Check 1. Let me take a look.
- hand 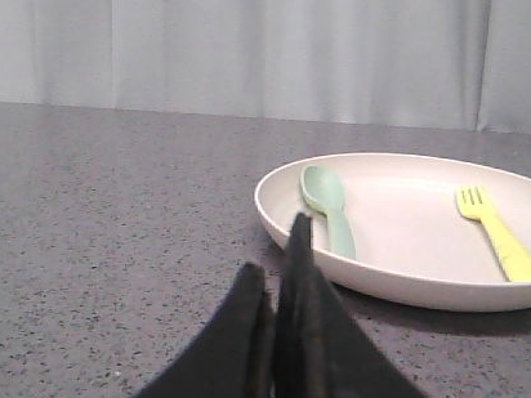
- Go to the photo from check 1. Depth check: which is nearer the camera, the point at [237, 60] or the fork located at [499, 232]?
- the fork located at [499, 232]
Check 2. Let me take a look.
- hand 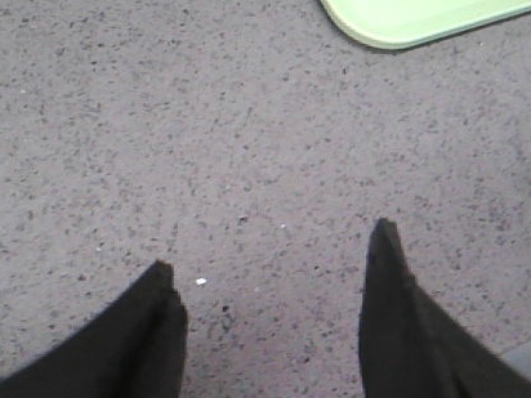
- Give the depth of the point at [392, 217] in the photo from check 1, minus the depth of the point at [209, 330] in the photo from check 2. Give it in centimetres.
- 19.7 centimetres
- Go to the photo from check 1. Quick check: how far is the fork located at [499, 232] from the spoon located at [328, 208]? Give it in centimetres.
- 11.5 centimetres
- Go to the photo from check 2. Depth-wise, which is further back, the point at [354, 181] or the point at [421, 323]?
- the point at [354, 181]
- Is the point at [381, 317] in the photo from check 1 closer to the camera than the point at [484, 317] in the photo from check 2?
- no
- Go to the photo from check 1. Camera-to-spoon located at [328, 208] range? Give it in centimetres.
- 43.7 centimetres
